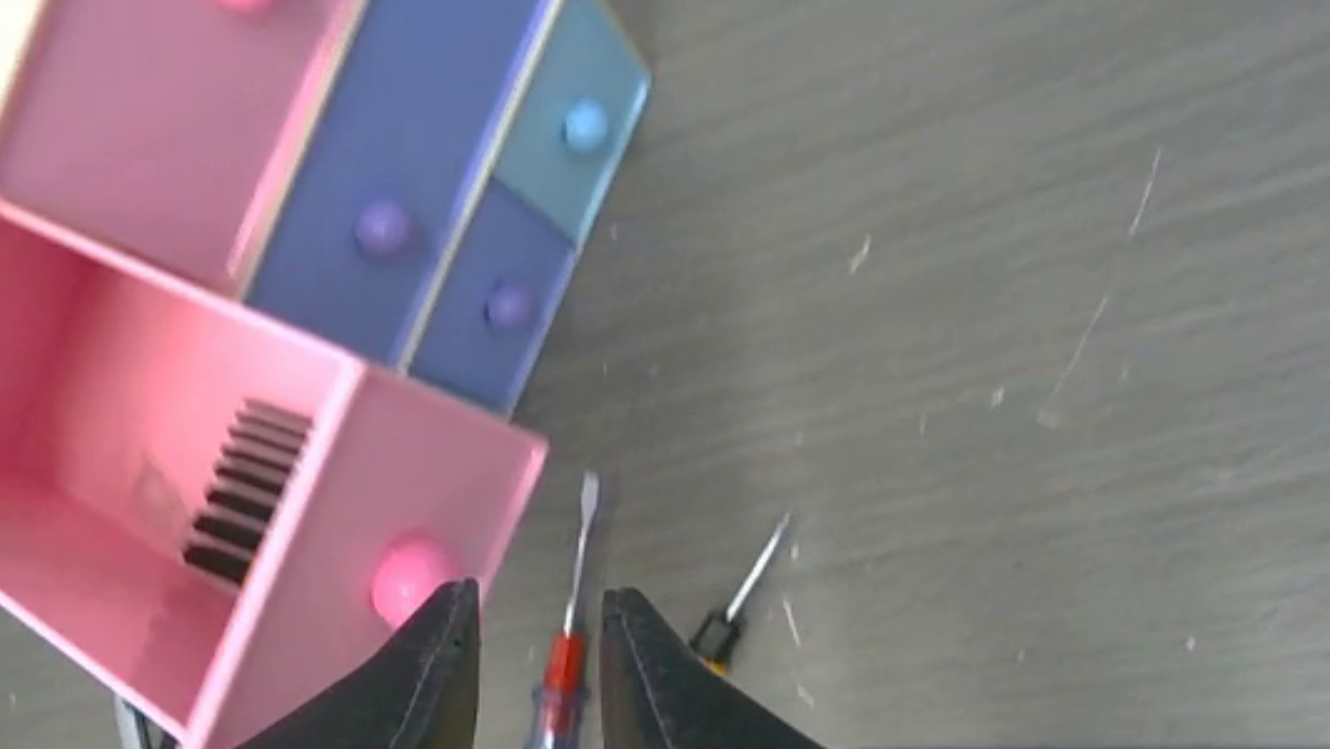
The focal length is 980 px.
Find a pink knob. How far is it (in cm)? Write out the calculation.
Position in the image: (417, 565)
Endpoints: (374, 605), (440, 548)
Apparent size = sqrt((440 - 374)^2 + (605 - 548)^2) = 87 px
Actual size ≈ 1.8 cm
Distance = focal length * actual size / apparent size = 980 * 1.8 / 87 = 20.3 cm
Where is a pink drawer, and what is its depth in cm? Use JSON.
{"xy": [195, 28], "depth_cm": 23.6}
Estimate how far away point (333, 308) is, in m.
0.309
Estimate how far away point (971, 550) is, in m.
0.329
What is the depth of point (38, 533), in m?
0.237
